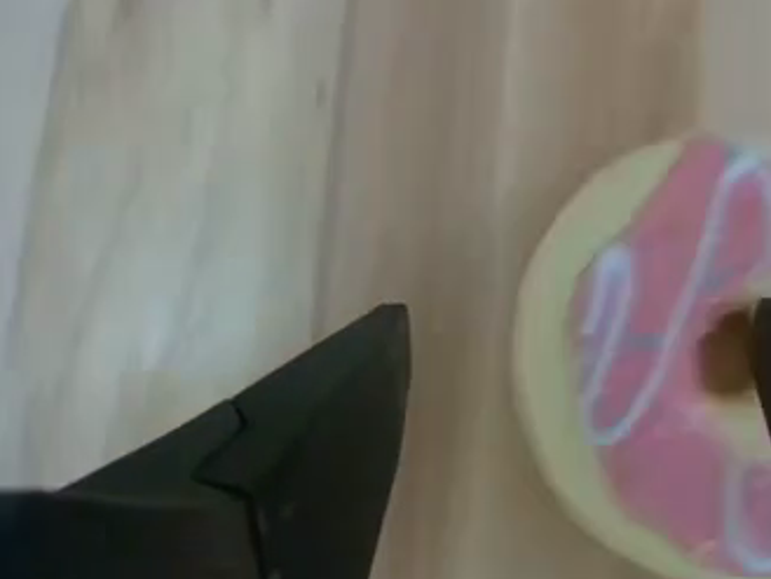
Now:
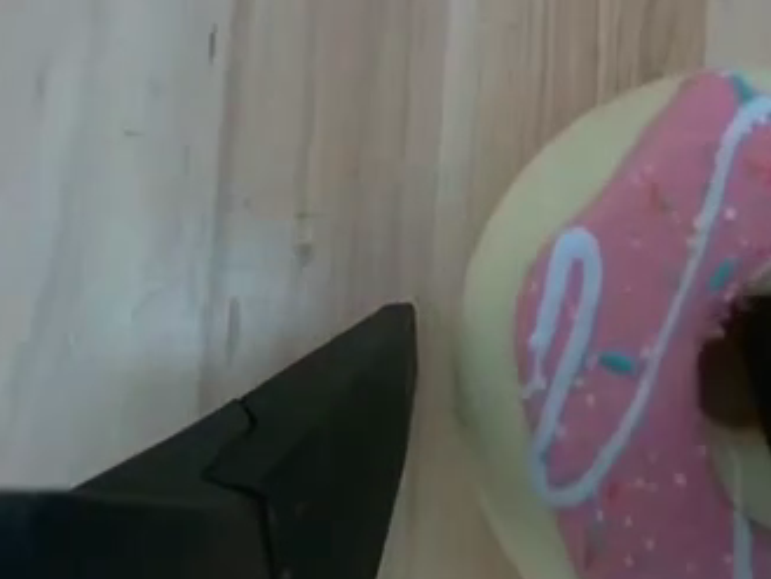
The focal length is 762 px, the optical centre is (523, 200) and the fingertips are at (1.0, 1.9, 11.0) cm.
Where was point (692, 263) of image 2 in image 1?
[696, 274]
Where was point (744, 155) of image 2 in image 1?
[732, 199]
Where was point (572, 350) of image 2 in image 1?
[613, 334]
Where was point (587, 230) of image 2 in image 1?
[622, 248]
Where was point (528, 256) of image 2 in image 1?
[576, 262]
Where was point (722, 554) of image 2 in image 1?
[717, 482]
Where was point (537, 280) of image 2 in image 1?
[587, 282]
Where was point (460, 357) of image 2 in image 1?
[517, 337]
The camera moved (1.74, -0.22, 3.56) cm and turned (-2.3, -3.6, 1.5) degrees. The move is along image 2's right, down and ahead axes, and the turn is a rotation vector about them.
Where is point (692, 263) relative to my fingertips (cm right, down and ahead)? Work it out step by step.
Match in image 1: (696, 274)
Lens distortion: small
Corrected for the turn = (696, 274) rotated by (2.3, 3.6, -1.5) degrees = (748, 239)
Disparity in x = 748 − 692 = 56 px
Pixels from centre = 748 − 523 = 225 px
Depth = (focal length × move right − pixels from centre × move ahead) / disparity = (762 × 1.74 − 225 × 3.56) / 56 = (1325.88 − 801) / 56 = 524.88 / 56 = 9.4 cm
Right of the camera = (x − centre x) × depth / focal length = (692 − 523) × 9.4 / 762 = 2.1 cm
Down from the camera = (y − centre y) × depth / focal length = (263 − 200) × 9.4 / 762 = 0.8 cm
From the fingertips = (right, down, depth) − fingertips = (2.1, 0.8, 9.4) − (1.0, 1.9, 11.0) = (1.1, -1.1, -1.6) cm
Between the fingers? maybe
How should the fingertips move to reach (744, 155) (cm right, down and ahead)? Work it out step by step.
Match in image 1: (732, 199)
Lens distortion: small
Corrected for the turn = (732, 199) rotated by (2.3, 3.6, -1.5) degrees = (784, 162)
Disparity in x = 784 − 744 = 40 px
Pixels from centre = 784 − 523 = 261 px
Depth = (focal length × move right − pixels from centre × move ahead) / disparity = (762 × 1.74 − 261 × 3.56) / 40 = (1325.88 − 929.16) / 40 = 396.72 / 40 = 9.9 cm
Right of the camera = (x − centre x) × depth / focal length = (744 − 523) × 9.9 / 762 = 2.9 cm
Down from the camera = (y − centre y) × depth / focal length = (155 − 200) × 9.9 / 762 = -0.6 cm
From the fingertips = (right, down, depth) − fingertips = (2.9, -0.6, 9.9) − (1.0, 1.9, 11.0) = (1.9, -2.5, -1.1) cm
Between the fingers? no
